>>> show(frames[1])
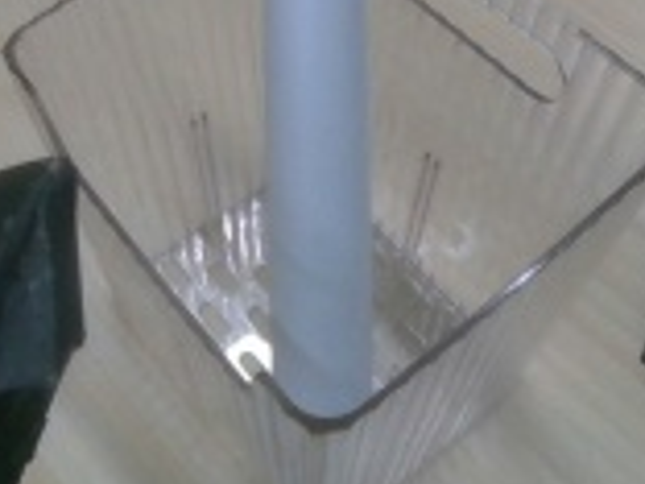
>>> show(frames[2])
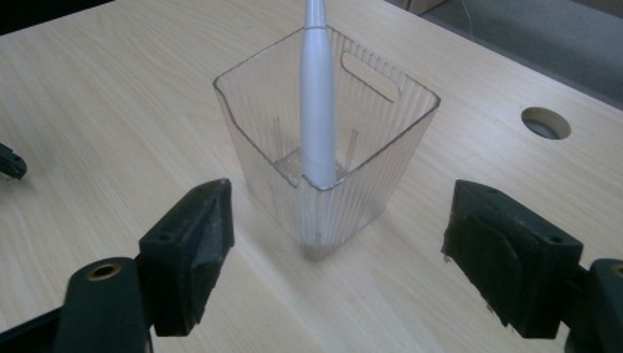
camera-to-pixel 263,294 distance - 22.6 cm
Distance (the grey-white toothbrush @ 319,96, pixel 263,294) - 14.3 cm
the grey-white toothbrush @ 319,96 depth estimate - 21.0 cm
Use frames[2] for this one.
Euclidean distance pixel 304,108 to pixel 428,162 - 14.8 cm
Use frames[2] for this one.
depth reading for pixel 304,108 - 21.5 cm
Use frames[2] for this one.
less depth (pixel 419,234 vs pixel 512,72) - Pixel 419,234
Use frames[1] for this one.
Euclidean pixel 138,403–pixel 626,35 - 22.0 cm
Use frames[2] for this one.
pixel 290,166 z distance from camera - 29.2 cm
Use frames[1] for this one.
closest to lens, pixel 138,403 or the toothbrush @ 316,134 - The toothbrush @ 316,134
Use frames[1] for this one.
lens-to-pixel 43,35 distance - 18.7 cm
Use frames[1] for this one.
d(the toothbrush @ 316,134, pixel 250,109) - 6.2 cm
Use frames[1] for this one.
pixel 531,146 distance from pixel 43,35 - 11.0 cm
